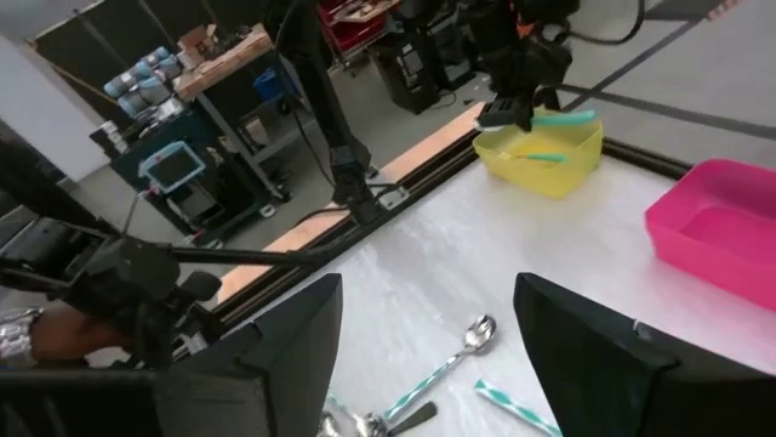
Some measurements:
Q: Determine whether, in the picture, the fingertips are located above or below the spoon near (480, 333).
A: above
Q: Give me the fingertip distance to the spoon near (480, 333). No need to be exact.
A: 40 centimetres
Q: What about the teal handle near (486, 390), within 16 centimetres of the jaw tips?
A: no
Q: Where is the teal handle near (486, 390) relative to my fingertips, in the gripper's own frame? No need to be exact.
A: right by 10 centimetres / down by 27 centimetres / forward by 25 centimetres
